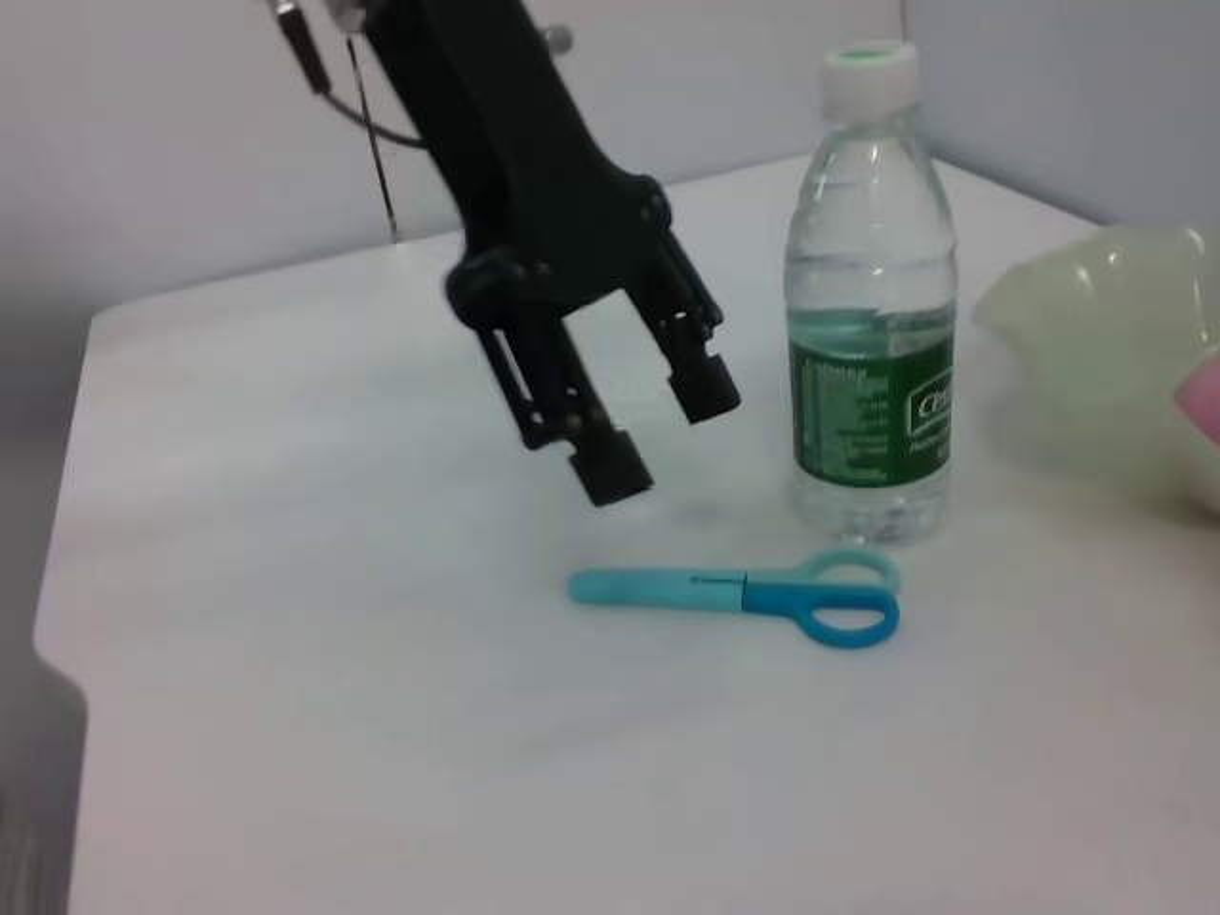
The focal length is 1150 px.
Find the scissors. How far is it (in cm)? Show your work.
Position in the image: (793, 591)
Edge pixels: (570, 597), (894, 597)
Apparent size = 894 − 570 = 324 px
Actual size ≈ 11.9 cm
Depth = focal length × actual size ÷ apparent size = 1150 × 11.9 ÷ 324 = 42.2 cm
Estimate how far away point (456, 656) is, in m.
0.414
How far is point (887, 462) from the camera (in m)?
0.423
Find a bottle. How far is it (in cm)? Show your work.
Position in the image: (870, 262)
Edge pixels: (871, 44), (871, 544)
Apparent size = 544 − 44 = 500 px
Actual size ≈ 18.1 cm
Depth = focal length × actual size ÷ apparent size = 1150 × 18.1 ÷ 500 = 41.6 cm
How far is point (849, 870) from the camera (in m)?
0.316
